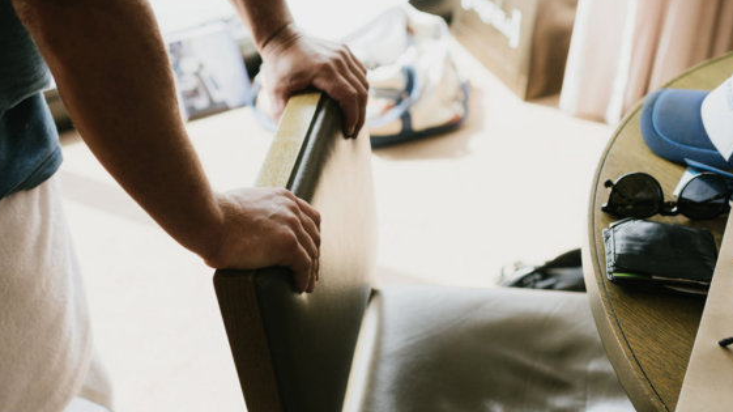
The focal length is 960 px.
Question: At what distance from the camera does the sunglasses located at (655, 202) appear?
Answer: 94.1 cm

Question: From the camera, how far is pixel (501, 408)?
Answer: 103.5 cm

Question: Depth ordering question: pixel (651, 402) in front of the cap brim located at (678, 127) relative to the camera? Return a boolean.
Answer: true

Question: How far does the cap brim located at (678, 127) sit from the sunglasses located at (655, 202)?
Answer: 12.6 cm

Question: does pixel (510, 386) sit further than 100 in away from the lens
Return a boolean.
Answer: false

